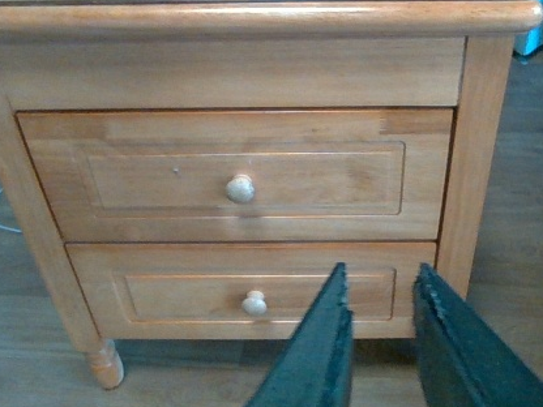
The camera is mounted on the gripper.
1. Longest visible extent of the drawer at (135, 175)?
[A] 14.5 in [B] 6.6 in
[A] 14.5 in
2. What distance separates the drawer at (135, 175) from the camera?
[A] 1.8 in [B] 8.6 in [C] 18.5 in [D] 4.0 in
[C] 18.5 in
